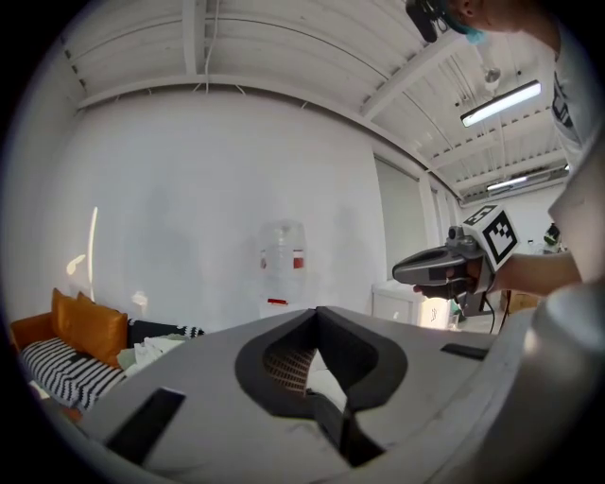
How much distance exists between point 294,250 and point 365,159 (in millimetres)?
1456

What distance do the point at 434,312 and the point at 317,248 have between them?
1247mm

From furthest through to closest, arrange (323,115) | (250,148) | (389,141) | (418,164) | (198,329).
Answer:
1. (418,164)
2. (389,141)
3. (323,115)
4. (250,148)
5. (198,329)

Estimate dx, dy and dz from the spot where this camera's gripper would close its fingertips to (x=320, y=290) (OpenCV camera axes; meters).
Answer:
(0.088, 0.343, 0.950)

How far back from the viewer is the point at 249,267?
883 mm

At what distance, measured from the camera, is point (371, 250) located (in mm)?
1326

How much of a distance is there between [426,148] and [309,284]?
298.4cm

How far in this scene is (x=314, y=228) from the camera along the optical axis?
1.103m

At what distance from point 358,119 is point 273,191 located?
55.02 inches

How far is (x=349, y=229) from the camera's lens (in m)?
1.239

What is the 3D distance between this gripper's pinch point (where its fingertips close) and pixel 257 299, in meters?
0.905

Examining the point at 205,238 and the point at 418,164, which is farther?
the point at 418,164

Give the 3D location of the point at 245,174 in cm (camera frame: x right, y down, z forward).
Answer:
(-46.2, -47.7, 94.1)

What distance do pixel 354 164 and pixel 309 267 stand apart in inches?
47.01

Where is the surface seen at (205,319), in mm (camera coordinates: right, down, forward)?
(-658, 511, 726)

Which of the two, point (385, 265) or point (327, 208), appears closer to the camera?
point (327, 208)

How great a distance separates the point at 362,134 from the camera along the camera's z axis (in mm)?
1558

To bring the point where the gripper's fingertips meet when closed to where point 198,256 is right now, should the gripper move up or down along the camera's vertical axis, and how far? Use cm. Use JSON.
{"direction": "down", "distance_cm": 5.6}

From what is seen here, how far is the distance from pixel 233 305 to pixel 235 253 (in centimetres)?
34.0

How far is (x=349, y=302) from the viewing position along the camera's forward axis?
3.770ft

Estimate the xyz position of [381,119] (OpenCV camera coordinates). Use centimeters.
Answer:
(98.1, -161.8, 145.8)

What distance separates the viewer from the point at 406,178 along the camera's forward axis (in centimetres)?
217.9

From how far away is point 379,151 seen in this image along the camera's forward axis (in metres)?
1.769

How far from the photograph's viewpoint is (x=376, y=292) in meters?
1.212

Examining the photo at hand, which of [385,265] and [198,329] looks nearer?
[198,329]

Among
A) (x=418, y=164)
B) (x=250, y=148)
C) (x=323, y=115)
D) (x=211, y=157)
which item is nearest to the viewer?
(x=211, y=157)

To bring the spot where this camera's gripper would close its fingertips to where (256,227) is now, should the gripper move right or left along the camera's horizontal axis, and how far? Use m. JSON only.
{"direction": "left", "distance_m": 0.361}
